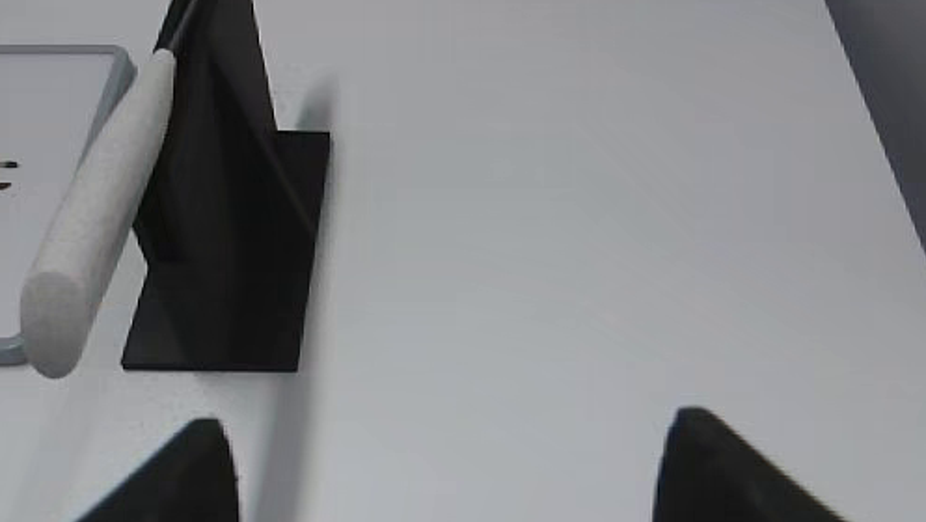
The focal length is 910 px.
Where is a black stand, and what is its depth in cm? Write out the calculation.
Position in the image: (226, 224)
Endpoints: (208, 369), (254, 18)
Span in pixels = √((254 - 208)² + (369 - 18)²) = 354 px
Real span ≈ 16.8 cm
Distance from the camera = focal length · real span / span in pixels = 910 · 16.8 / 354 = 43.2 cm
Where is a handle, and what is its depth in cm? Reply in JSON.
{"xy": [77, 258], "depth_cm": 25.6}
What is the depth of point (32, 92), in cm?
51.4
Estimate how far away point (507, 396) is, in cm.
40.2
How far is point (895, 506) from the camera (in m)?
0.372
